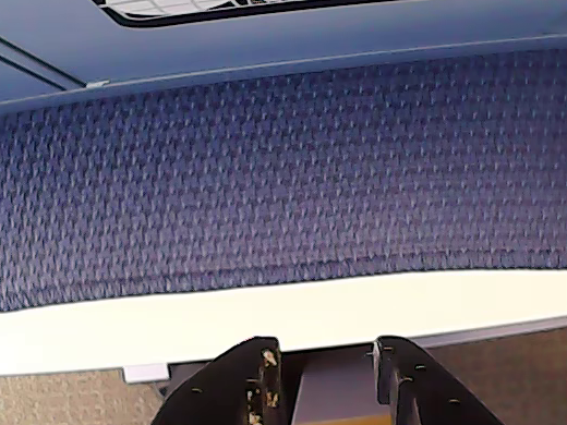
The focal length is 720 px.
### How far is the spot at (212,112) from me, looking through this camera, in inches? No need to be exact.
14 in

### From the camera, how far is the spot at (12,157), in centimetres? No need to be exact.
37 cm

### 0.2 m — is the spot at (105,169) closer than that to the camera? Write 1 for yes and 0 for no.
0

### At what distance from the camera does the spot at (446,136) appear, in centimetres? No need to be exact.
36 cm

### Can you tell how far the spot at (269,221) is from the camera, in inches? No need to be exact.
15 in

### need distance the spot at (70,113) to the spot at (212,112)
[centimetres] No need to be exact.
7 cm

